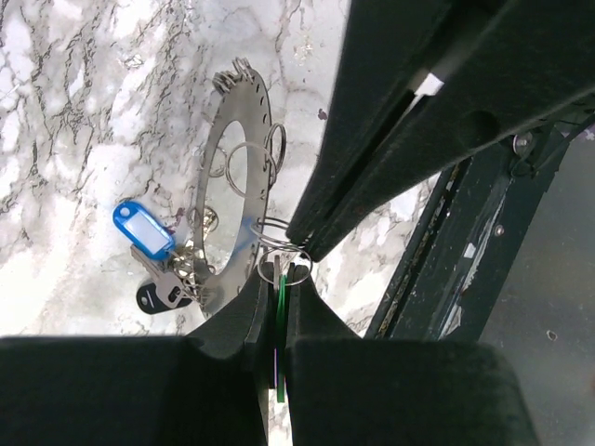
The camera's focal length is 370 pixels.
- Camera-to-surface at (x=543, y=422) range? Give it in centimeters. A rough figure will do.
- 51 cm
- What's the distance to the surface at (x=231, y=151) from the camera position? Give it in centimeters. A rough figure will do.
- 26 cm
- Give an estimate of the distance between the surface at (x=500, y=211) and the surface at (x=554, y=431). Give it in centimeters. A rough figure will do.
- 37 cm
